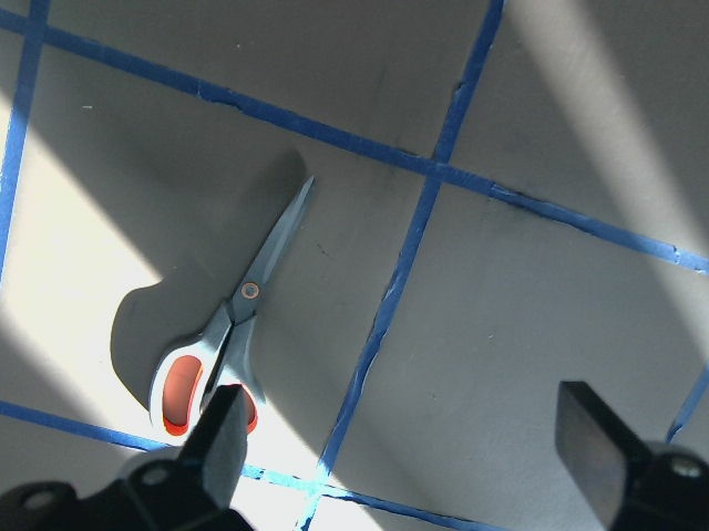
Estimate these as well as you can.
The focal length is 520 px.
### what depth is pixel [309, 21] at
284 mm

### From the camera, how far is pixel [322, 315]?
333 mm

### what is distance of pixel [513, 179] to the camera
315 mm

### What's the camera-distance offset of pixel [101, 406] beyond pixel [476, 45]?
49 mm

